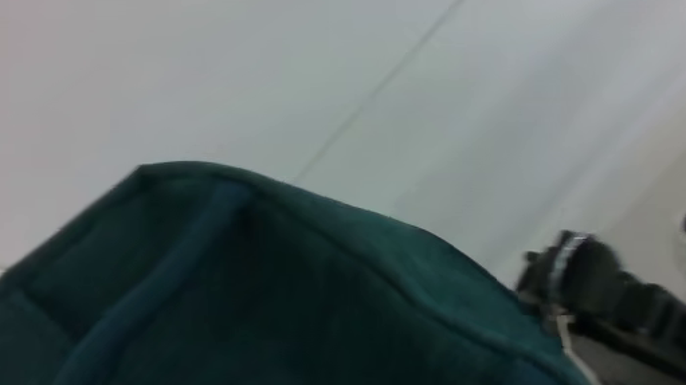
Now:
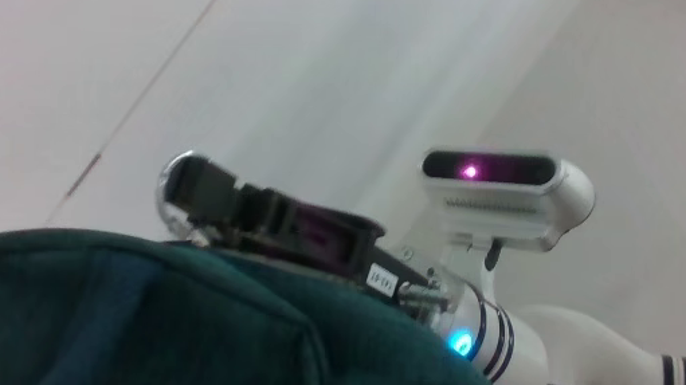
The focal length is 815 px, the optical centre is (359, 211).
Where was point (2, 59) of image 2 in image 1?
[216, 99]
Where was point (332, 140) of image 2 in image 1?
[493, 191]
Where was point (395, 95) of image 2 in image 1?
[560, 152]
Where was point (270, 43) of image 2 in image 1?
[450, 95]
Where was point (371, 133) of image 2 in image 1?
[531, 187]
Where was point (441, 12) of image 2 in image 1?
[617, 73]
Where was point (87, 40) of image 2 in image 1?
[290, 85]
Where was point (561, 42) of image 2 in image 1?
out of view
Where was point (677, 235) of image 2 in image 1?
out of view
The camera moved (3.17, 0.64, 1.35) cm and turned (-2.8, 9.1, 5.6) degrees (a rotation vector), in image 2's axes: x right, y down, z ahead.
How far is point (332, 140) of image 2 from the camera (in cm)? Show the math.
Same point in image 1: (493, 191)
Lens distortion: small
With the camera's turn undone = (493, 191) rotated by (2.8, -9.1, -5.6) degrees = (358, 145)
Shift in x = 358 - 332 = 26 px
Pixels from centre = 358 - 359 = -1 px
Depth = (focal length * move right - pixels from centre * move ahead) / shift = (815 * 3.17 - (-1) * 1.35) / 26 = (2583.55 - (-1.35)) / 26 = 2584.9 / 26 = 99.4 cm
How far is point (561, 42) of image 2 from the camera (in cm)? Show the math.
Same point in image 1: out of view, so can't triangulate
Depth by eye ≈ 160.9 cm
